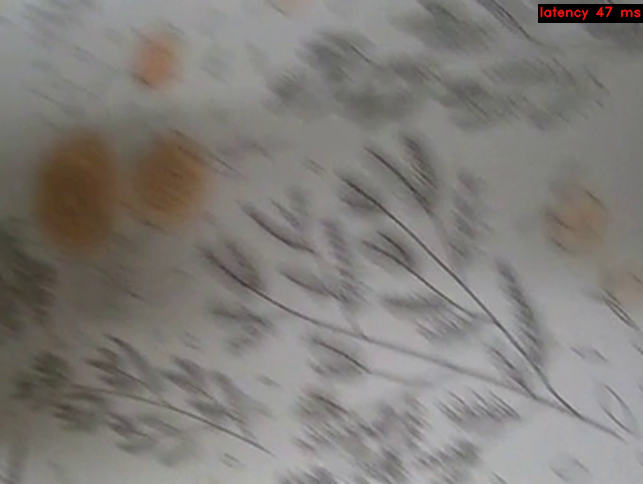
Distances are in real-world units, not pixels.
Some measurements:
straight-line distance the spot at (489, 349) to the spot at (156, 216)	110mm
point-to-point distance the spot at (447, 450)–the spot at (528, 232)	55mm
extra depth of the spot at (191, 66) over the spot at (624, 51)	60mm
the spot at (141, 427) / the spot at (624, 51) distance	169mm
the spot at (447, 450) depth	181mm
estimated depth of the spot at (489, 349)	178mm
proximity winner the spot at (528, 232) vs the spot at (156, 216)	the spot at (528, 232)
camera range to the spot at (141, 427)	231mm
